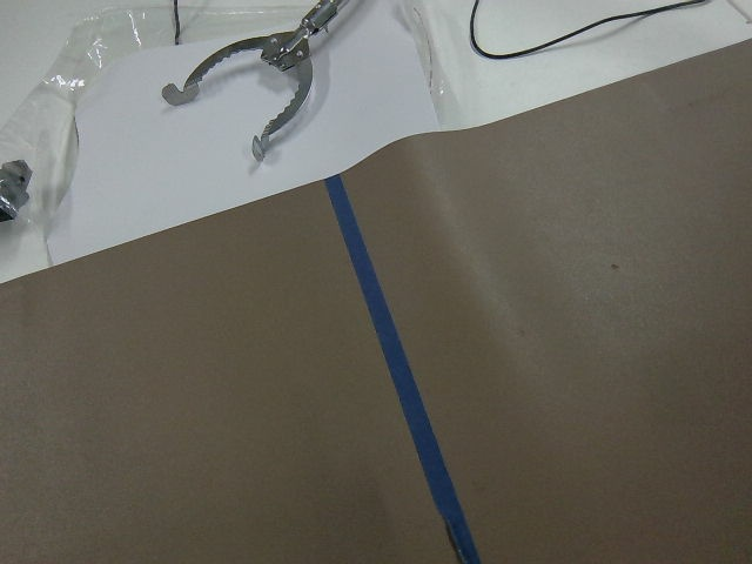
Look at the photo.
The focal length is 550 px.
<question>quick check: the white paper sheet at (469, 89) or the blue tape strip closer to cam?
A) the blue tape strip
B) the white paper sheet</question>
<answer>A) the blue tape strip</answer>
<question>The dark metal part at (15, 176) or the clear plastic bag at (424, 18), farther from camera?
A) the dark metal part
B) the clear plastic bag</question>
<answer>B) the clear plastic bag</answer>
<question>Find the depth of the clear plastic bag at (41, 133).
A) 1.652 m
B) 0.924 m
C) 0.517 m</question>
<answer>C) 0.517 m</answer>
